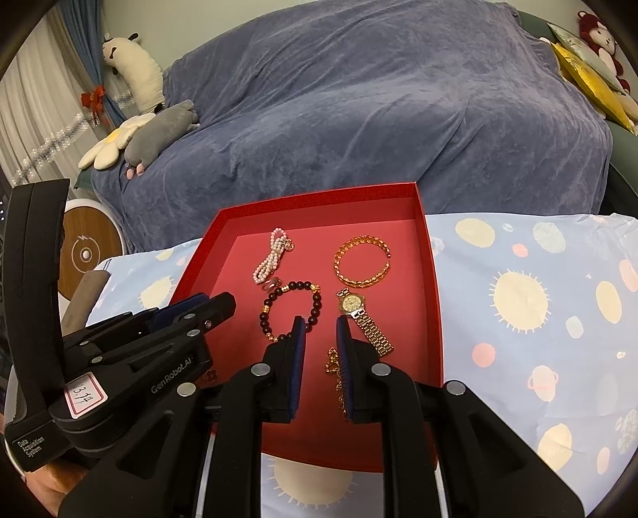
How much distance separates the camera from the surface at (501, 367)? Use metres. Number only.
0.138
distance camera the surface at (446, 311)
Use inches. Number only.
7.3
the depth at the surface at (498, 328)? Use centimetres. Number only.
16.0
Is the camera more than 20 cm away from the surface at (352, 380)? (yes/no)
no
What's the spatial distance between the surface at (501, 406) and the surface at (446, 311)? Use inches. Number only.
3.8
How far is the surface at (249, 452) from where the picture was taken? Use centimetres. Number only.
4.2
